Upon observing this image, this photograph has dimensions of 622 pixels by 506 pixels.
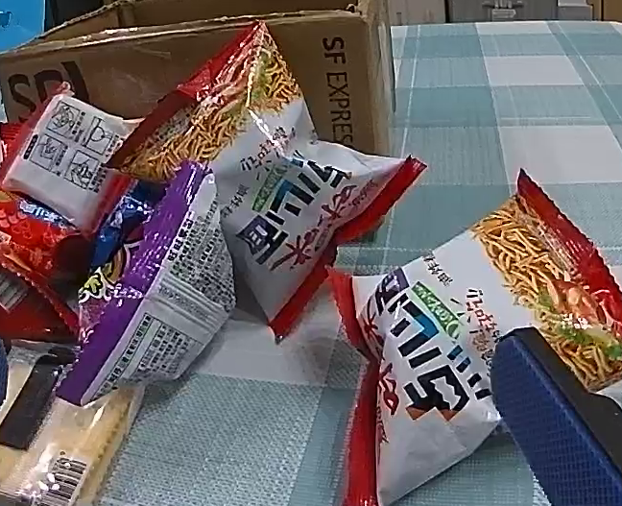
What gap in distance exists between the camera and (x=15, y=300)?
23.7 centimetres

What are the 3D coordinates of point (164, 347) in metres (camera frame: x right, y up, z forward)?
(-0.051, -0.034, 0.204)

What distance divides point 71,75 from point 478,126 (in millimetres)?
268

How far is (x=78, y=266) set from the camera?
25.3 cm

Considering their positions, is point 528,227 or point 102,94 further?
point 102,94

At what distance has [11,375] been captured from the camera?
0.22 meters

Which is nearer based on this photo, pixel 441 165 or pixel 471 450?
pixel 471 450

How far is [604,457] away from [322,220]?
6.61 inches

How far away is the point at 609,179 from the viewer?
12.46 inches

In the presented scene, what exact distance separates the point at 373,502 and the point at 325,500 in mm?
20

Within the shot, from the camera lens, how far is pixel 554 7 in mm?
1704

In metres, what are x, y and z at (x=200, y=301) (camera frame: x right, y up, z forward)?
(-0.040, -0.018, 0.211)

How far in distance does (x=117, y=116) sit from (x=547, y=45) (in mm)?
434

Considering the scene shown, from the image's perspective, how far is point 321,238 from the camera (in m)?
0.24

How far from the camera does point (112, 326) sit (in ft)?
0.63

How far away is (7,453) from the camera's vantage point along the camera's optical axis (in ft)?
0.60

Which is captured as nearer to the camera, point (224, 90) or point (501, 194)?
point (224, 90)

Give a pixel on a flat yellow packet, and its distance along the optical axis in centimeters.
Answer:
(55, 446), 18.8 centimeters
